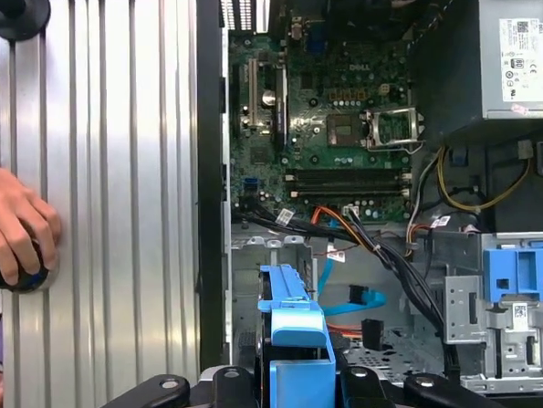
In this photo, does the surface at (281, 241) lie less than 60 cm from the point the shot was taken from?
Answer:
yes
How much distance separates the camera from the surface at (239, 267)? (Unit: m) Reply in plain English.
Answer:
Measured from the camera, the surface at (239, 267) is 0.469 m away.
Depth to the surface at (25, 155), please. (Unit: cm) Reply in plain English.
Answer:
The surface at (25, 155) lies at roughly 47.2 cm from the camera.
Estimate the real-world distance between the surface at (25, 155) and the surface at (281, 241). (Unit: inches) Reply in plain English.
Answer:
The 3D distance between the surface at (25, 155) and the surface at (281, 241) comes to 15.0 in.
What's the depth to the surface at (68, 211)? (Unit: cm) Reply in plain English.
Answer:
The surface at (68, 211) is at a depth of 47.0 cm.
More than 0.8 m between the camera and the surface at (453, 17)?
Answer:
no
